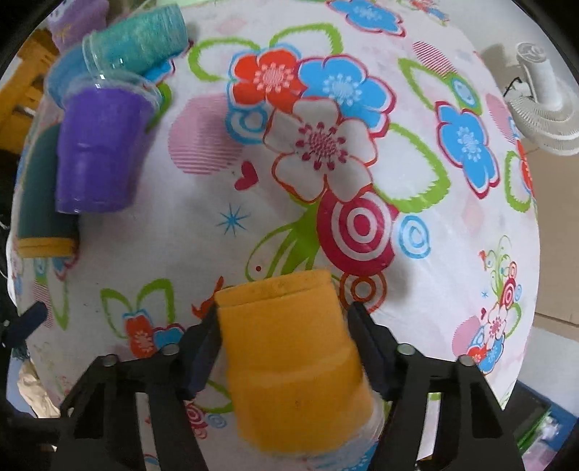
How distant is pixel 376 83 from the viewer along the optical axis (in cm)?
12.2

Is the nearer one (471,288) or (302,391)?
(302,391)

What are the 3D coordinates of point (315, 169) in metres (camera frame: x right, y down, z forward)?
(0.016, -0.045, 0.124)

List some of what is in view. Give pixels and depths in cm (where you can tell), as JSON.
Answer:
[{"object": "orange felt-covered cup", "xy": [293, 355], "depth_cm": 7.7}, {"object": "flowered tablecloth", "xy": [325, 152], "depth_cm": 12.3}, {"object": "white fan", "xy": [543, 105]}]

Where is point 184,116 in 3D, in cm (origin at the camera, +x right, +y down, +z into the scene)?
(-7.2, -9.2, 12.4)

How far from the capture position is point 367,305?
12.5 centimetres

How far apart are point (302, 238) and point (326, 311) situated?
0.160 feet

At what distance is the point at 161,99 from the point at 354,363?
20.5 centimetres

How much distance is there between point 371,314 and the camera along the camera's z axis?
125mm

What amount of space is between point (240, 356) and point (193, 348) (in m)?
0.019

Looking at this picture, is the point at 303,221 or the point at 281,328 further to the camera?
the point at 303,221

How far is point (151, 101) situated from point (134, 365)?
0.145 m

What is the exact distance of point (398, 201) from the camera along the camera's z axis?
0.123 metres

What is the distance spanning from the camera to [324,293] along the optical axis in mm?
90

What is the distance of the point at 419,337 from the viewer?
0.408 feet

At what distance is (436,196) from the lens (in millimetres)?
123

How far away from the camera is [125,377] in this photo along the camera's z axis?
0.056 metres
